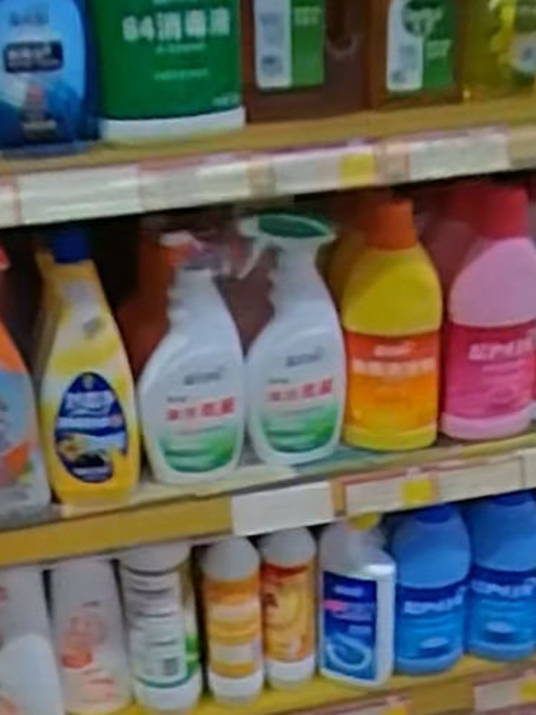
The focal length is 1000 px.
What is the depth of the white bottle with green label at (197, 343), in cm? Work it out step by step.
Opposite edges: (189, 234), (189, 482)
Actual size: about 23.0 cm
Apparent size = 482 - 234 = 248 px
Depth = focal length * actual size / apparent size = 1000 * 23.0 / 248 = 92.7 cm
